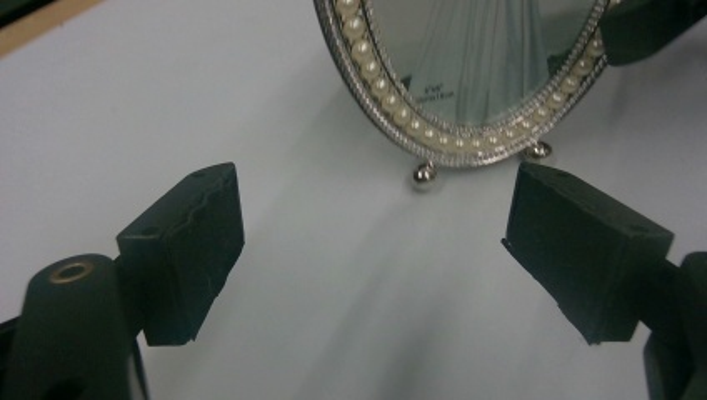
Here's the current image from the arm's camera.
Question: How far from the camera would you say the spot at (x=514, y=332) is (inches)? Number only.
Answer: 5.3

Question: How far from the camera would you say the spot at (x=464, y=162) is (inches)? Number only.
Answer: 6.4

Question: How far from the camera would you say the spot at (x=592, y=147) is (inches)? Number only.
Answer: 7.1

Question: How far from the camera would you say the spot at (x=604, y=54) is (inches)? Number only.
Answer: 6.2

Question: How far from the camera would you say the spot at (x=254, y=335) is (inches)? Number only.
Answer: 5.5

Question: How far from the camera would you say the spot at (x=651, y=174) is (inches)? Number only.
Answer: 6.6

